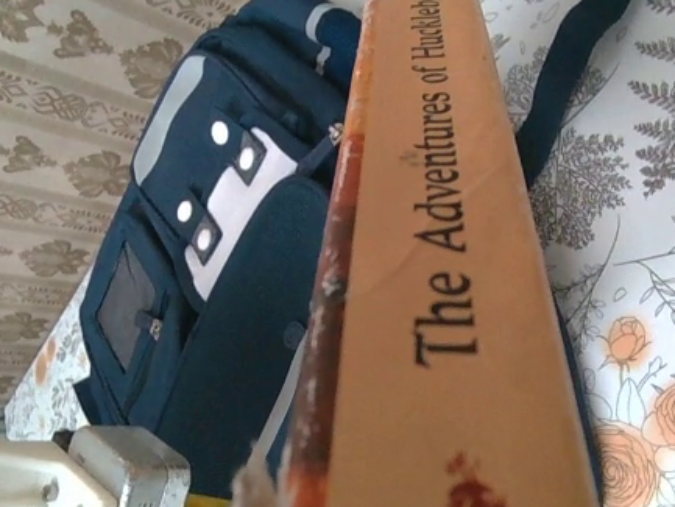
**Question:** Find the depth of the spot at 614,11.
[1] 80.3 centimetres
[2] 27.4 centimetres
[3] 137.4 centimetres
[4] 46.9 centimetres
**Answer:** [2]

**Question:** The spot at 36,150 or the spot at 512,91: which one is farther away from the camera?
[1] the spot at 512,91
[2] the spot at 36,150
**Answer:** [2]

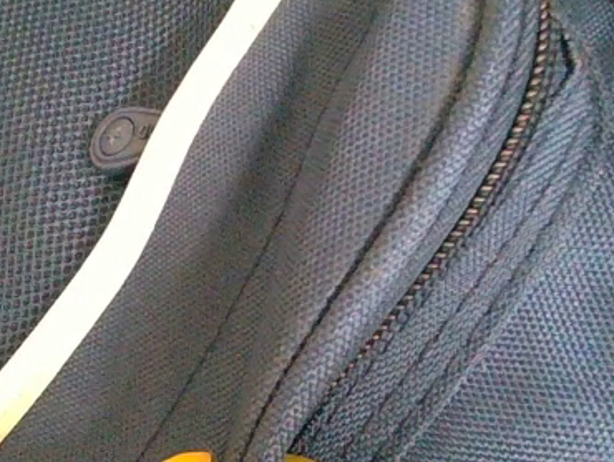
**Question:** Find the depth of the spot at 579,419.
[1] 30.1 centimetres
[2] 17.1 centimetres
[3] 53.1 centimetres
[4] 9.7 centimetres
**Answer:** [4]

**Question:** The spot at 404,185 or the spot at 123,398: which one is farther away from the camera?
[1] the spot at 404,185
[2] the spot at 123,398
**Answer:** [2]

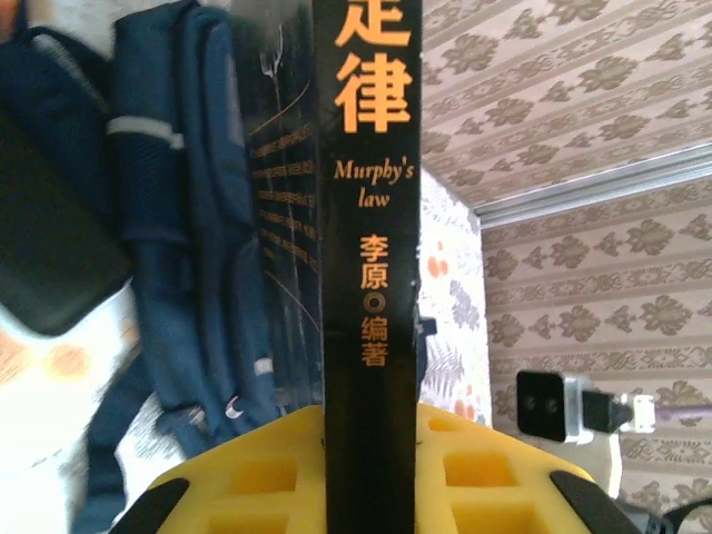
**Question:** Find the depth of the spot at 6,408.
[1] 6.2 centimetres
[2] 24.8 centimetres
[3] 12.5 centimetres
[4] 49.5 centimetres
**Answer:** [2]

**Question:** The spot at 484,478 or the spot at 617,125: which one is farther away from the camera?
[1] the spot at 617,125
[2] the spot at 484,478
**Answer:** [1]

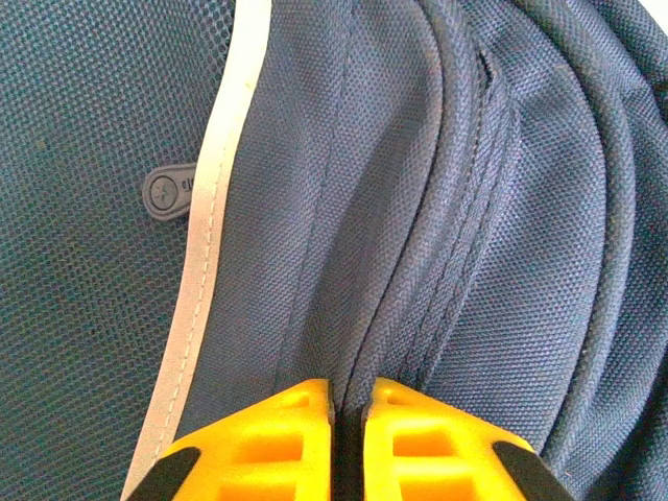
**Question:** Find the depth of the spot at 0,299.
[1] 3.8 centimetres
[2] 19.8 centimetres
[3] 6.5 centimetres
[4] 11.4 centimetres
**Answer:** [4]

